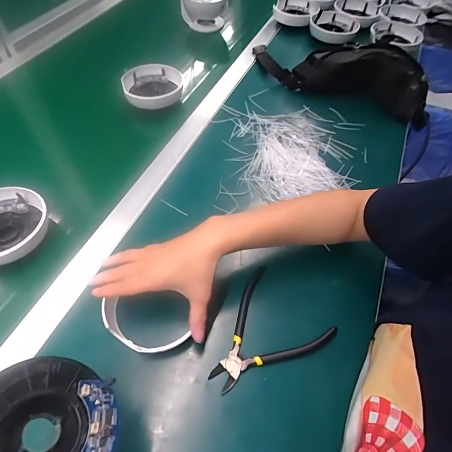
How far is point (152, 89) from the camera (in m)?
0.608
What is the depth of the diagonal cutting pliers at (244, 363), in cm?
37.7
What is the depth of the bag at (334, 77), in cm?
65.9
